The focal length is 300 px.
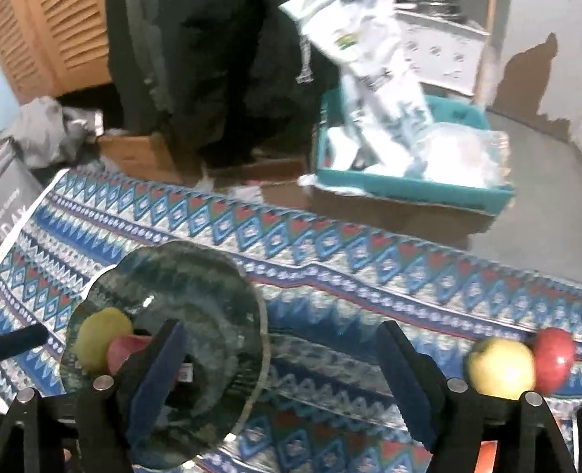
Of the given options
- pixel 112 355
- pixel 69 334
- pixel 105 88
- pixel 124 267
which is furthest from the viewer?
pixel 105 88

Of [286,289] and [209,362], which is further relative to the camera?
[286,289]

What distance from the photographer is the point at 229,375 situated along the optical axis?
26.2 cm

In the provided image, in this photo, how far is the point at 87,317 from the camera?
0.272 metres

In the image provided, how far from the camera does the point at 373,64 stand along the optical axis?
0.438 metres

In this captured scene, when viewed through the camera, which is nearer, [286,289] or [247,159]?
[286,289]

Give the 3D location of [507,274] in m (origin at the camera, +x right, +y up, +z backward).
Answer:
(0.258, -0.041, -0.280)

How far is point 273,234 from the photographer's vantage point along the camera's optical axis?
1.144 feet

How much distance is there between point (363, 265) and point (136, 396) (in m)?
0.268

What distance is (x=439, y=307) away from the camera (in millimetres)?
283

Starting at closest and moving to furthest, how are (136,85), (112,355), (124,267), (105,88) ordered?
(112,355)
(124,267)
(136,85)
(105,88)

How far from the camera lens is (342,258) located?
0.302m

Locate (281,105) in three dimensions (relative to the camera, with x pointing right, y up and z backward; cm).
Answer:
(-1.7, 26.3, -55.2)

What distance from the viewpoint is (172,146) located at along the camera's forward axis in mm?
785

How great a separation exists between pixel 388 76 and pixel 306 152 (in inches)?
12.81

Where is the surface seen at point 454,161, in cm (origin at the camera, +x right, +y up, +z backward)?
(27.9, 13.0, -43.6)

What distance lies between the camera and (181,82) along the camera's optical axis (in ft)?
1.480

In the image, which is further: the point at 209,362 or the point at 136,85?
the point at 136,85

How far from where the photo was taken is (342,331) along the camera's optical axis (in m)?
0.268

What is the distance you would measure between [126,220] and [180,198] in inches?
3.74

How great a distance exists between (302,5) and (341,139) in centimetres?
25.7

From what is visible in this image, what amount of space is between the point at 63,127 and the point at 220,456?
0.911m

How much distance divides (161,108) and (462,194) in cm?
61.2
